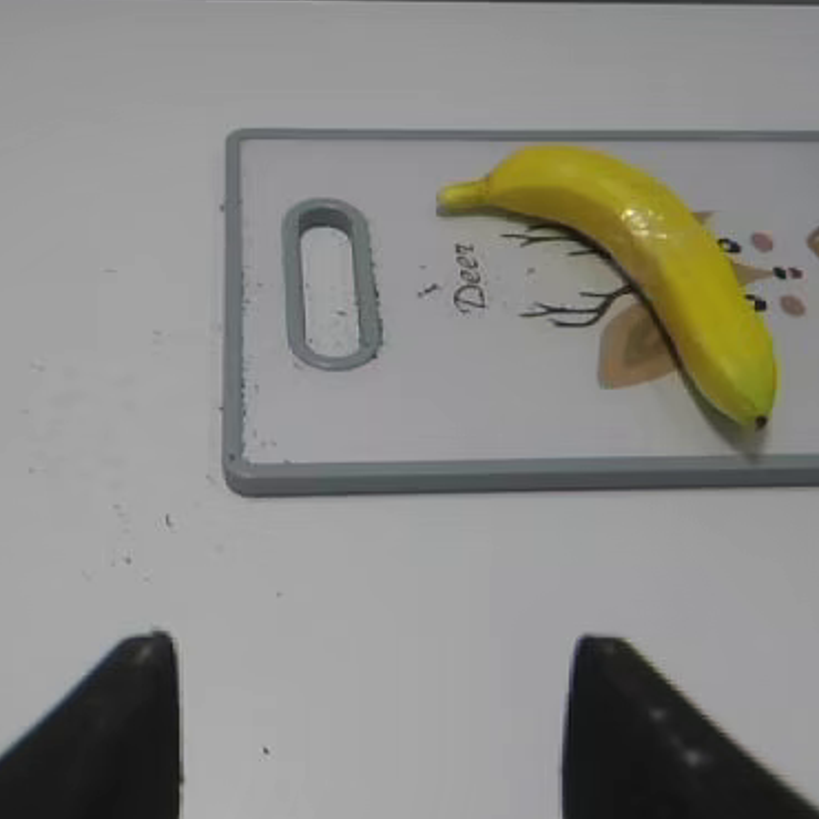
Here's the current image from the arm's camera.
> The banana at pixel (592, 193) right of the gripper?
yes
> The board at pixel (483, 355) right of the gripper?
yes
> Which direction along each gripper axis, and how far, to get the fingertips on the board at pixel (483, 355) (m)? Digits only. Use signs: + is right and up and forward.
(0.052, -0.060, 0.346)
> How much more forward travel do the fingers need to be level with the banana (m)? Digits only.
0.399
